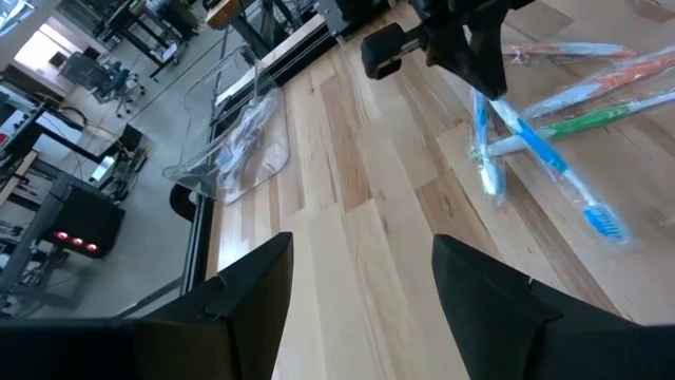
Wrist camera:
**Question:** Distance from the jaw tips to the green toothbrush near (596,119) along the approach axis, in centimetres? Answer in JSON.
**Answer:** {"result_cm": 18.6}

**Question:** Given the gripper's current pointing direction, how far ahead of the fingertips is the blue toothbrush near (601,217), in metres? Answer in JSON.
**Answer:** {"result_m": 0.124}

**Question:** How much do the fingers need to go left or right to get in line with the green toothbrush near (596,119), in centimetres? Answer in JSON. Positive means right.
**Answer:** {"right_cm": 20.0}

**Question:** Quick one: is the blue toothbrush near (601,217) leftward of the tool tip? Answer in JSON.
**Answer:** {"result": false}

